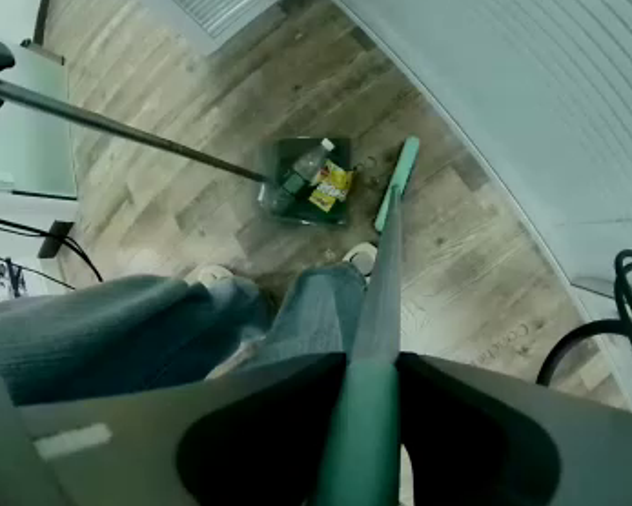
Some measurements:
| the spot at pixel (456,113) camera distance | 58.7 cm |
| depth at the spot at pixel (467,222) | 64.8 cm |
| the spot at pixel (452,59) camera range | 44.5 cm |
| the spot at pixel (492,91) or the spot at pixel (217,179) in front | The spot at pixel (492,91) |
| the spot at pixel (334,6) depth value | 71.8 cm |
| depth of the spot at pixel (412,328) | 71.9 cm |
